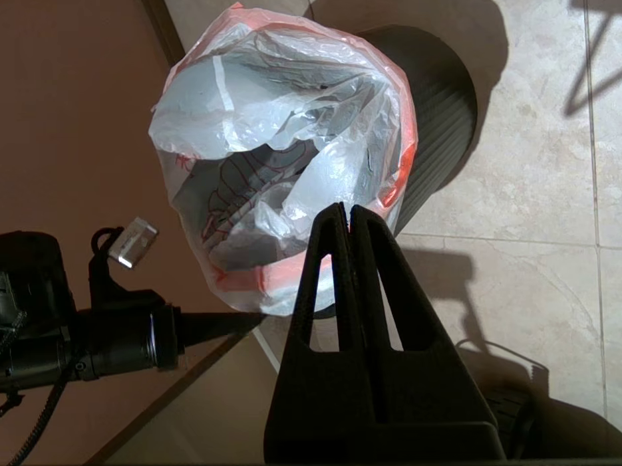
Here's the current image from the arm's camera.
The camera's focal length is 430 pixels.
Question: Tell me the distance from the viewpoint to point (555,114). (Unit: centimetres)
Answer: 44.1 cm

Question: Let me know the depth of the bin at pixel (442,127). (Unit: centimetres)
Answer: 42.2 cm

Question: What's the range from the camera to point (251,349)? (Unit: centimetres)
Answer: 115.1 cm

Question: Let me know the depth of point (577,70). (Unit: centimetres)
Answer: 40.9 cm

